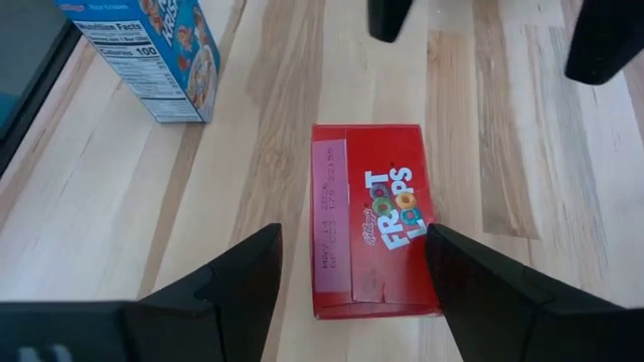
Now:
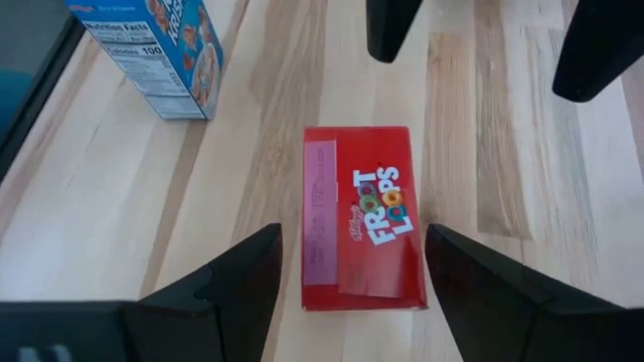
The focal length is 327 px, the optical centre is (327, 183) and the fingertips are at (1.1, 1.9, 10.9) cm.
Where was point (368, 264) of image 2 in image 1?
[383, 269]
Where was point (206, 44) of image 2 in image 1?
[203, 46]
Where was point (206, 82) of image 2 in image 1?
[203, 85]
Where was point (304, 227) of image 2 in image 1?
[313, 231]
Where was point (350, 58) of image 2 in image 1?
[348, 59]
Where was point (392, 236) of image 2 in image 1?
[406, 241]
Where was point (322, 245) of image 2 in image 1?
[334, 250]
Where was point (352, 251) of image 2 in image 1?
[366, 257]
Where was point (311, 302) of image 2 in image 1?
[324, 310]
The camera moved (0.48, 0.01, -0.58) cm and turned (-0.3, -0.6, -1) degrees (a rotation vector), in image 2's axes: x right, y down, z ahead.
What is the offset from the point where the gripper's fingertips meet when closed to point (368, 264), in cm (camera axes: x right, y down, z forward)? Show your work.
Match in image 1: (383, 269)
Lens distortion: small
With the camera's turn undone = (383, 269) rotated by (0.3, 0.6, 1) degrees = (385, 268)
Shift in x = 385 − 368 = 17 px
Pixels from centre = 385 − 327 = 58 px
Depth = (focal length × move right − pixels from centre × move ahead) ÷ shift = (327 × 0.48 − 58 × (-0.58)) ÷ 17 = (156.96 − (-33.64)) ÷ 17 = 190.6 ÷ 17 = 11.2 cm
Right of the camera = (x − centre x) × depth ÷ focal length = (368 − 327) × 11.2 ÷ 327 = 1.4 cm
Down from the camera = (y − centre y) × depth ÷ focal length = (264 − 183) × 11.2 ÷ 327 = 2.8 cm
From the fingertips = (right, down, depth) − fingertips = (1.4, 2.8, 11.2) − (1.1, 1.9, 10.9) = (0.3, 0.9, 0.3) cm
Would the fingertips close on that exact spot? yes
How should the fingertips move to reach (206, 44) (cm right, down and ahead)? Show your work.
Match in image 1: (203, 46)
Lens distortion: small
With the camera's turn undone = (203, 46) rotated by (0.3, 0.6, 1) degrees = (209, 42)
Shift in x = 209 − 206 = 3 px, too small to triangulate
Depth ≈ 25.8 cm
Right of the camera = (x − centre x) × depth ÷ focal length = (206 − 327) × 25.8 ÷ 327 = -9.5 cm
Down from the camera = (y − centre y) × depth ÷ focal length = (44 − 183) × 25.8 ÷ 327 = -11.0 cm
From the fingertips = (right, down, depth) − fingertips = (-9.5, -11.0, 25.8) − (1.1, 1.9, 10.9) = (-10.6, -12.9, 14.9) cm
Would the fingertips close on that exact spot? no
